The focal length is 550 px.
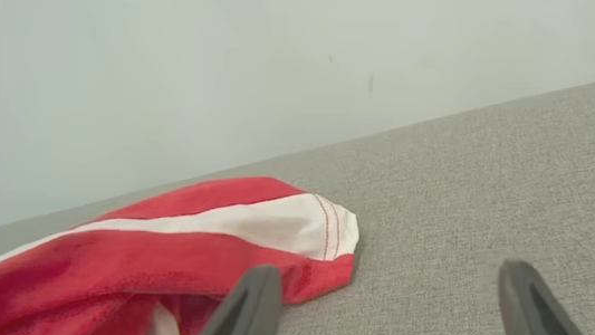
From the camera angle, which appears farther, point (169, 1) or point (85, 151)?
point (85, 151)

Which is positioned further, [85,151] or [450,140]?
[85,151]

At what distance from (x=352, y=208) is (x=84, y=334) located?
0.526 feet

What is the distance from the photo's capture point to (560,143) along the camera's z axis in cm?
30.4

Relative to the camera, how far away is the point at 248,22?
0.61 m

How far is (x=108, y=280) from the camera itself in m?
0.23

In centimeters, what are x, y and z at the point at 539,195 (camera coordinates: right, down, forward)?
(12.2, 1.2, 26.2)

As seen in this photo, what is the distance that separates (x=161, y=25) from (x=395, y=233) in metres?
0.44

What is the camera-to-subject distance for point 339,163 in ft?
1.32

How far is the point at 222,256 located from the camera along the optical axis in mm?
247

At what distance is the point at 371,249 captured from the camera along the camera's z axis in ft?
0.90

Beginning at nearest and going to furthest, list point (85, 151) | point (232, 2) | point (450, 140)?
point (450, 140) < point (232, 2) < point (85, 151)

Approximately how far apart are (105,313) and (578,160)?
24.2 cm

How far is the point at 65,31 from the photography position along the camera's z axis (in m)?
0.67

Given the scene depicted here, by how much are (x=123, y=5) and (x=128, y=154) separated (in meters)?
0.17

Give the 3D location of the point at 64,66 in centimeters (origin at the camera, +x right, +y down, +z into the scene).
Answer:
(-25.2, -10.8, 69.1)

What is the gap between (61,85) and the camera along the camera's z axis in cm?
70.1

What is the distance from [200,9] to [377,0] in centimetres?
18.4

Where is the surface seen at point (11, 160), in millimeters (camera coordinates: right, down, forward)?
(-349, -4, 765)

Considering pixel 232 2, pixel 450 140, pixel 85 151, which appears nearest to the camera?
pixel 450 140

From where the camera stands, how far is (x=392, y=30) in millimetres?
574

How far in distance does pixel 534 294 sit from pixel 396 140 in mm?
320
